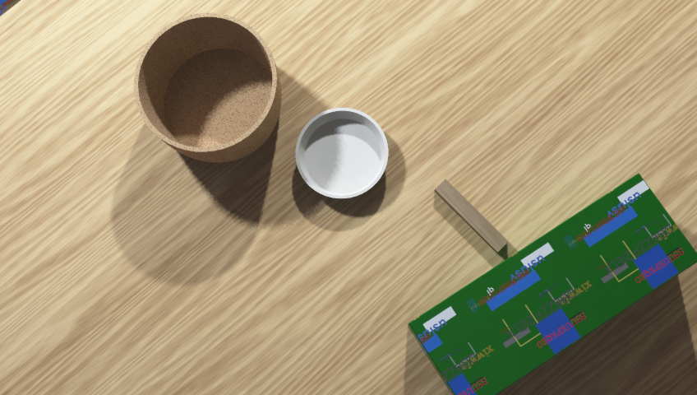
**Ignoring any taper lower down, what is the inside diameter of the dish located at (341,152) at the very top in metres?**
0.08

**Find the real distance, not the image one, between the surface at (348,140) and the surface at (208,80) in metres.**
0.16

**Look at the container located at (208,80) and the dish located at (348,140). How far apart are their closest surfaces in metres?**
0.03

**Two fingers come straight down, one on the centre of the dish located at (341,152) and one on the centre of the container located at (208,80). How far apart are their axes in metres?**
0.14

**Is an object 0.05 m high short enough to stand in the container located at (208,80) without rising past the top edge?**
yes

